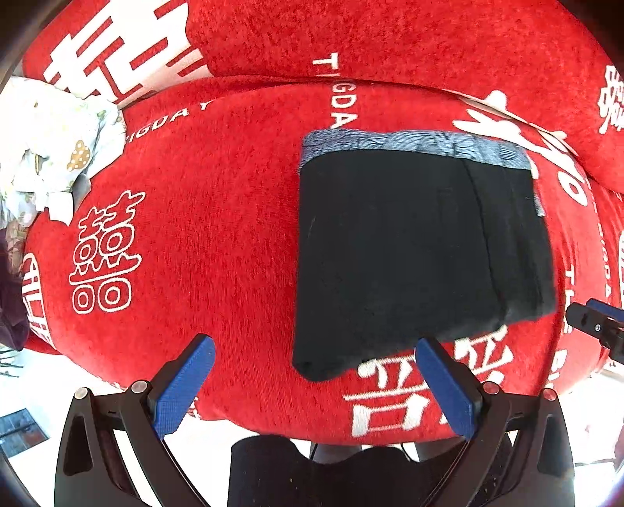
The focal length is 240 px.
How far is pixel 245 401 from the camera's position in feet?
0.773

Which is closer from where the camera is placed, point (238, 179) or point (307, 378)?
point (307, 378)

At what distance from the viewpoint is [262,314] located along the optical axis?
24.2 centimetres

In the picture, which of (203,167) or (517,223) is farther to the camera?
(203,167)

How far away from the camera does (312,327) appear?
170 mm

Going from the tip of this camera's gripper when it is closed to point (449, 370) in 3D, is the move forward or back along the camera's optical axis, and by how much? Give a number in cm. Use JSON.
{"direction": "back", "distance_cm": 5.4}

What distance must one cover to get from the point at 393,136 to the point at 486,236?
0.391ft

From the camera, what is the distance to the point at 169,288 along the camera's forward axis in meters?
0.253

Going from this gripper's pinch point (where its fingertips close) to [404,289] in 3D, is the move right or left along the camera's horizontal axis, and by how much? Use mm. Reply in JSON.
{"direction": "right", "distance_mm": 66}

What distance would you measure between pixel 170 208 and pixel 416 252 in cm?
28.8

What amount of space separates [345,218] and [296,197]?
9.7 cm

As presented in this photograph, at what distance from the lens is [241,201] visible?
0.259 metres

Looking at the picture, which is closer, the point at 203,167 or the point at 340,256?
the point at 340,256

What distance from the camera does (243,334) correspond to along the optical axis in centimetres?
24.1

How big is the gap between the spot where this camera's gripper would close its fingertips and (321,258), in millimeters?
58

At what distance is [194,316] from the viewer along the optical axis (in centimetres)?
24.9

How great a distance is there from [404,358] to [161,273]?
0.295 meters

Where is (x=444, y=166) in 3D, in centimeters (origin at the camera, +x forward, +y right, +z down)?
(17.9, 11.7, -8.8)

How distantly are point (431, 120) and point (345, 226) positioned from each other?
0.233 metres

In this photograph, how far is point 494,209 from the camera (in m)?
0.170

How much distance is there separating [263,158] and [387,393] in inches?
11.80

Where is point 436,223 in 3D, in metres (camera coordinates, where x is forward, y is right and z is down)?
(0.173, 0.099, -0.033)

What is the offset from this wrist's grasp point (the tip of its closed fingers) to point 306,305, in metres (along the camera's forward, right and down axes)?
(0.042, -0.005, -0.006)

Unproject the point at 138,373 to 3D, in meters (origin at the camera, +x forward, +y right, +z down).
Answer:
(0.238, -0.239, 0.147)

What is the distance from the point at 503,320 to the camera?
15.0 cm
